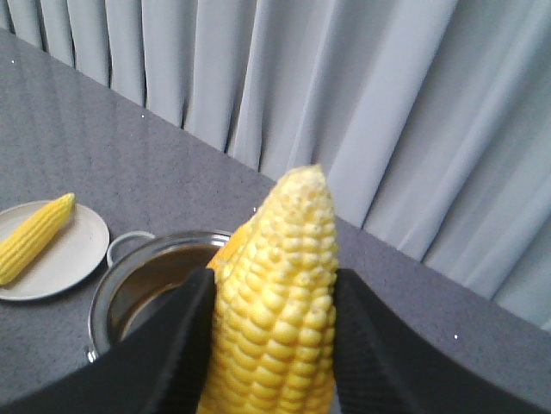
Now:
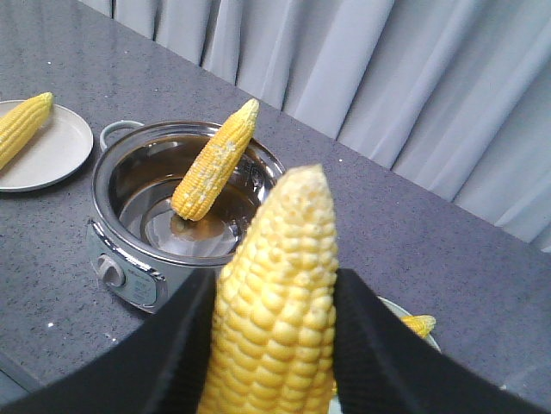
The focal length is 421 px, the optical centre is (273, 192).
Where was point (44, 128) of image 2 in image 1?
[64, 229]
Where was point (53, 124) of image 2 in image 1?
[73, 224]
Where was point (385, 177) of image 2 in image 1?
[415, 271]
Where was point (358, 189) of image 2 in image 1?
[384, 286]
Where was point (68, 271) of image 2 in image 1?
hidden
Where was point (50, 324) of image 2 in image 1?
out of view
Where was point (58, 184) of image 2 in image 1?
[71, 289]
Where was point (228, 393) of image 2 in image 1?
moved
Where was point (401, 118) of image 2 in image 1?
[428, 211]
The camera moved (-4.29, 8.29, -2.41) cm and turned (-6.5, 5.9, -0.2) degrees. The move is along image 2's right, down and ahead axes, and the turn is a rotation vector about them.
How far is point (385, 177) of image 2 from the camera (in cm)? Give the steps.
In image 1: (415, 271)
Lens distortion: small
With the camera's turn undone = (415, 271) rotated by (6.5, -5.9, 0.2) degrees = (366, 221)
Parallax in y = 221 - 177 = 44 px
Pixels from centre = 221 - 192 = 29 px
Depth = (focal length * move down - pixels from centre * move ahead) / parallax = (421 * 8.29 - 29 * (-2.41)) / 44 = (3490.09 - (-69.89)) / 44 = 3559.98 / 44 = 80.9 cm
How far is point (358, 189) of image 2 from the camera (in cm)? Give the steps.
In image 1: (384, 286)
Lens distortion: small
With the camera's turn undone = (384, 286) rotated by (6.5, -5.9, 0.2) degrees = (337, 236)
Parallax in y = 236 - 189 = 47 px
Pixels from centre = 236 - 192 = 44 px
Depth = (focal length * move down - pixels from centre * move ahead) / parallax = (421 * 8.29 - 44 * (-2.41)) / 47 = (3490.09 - (-106.04)) / 47 = 3596.13 / 47 = 76.5 cm
